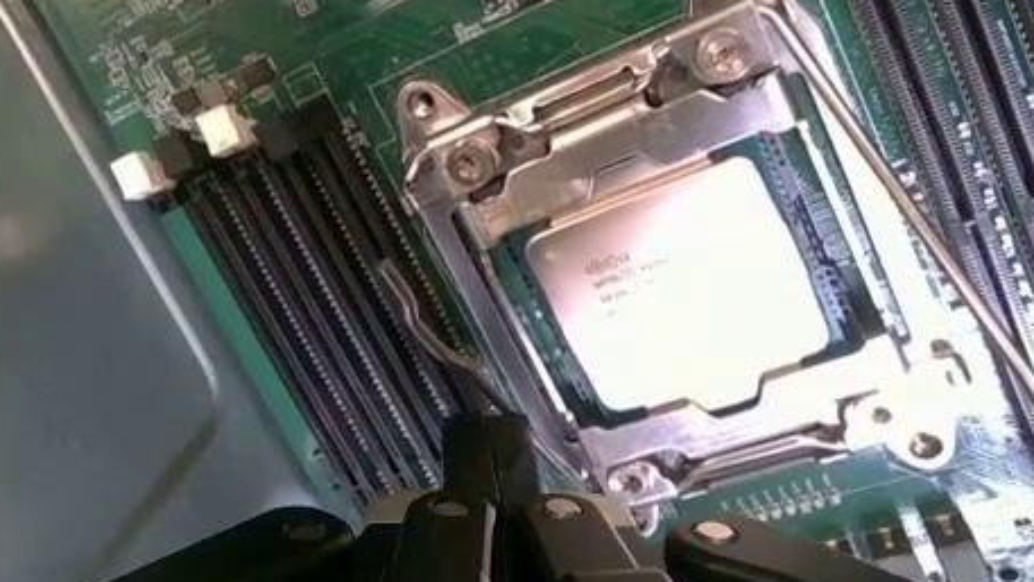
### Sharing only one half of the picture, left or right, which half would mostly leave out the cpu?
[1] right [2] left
[2] left

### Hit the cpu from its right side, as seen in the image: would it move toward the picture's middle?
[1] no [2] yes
[2] yes

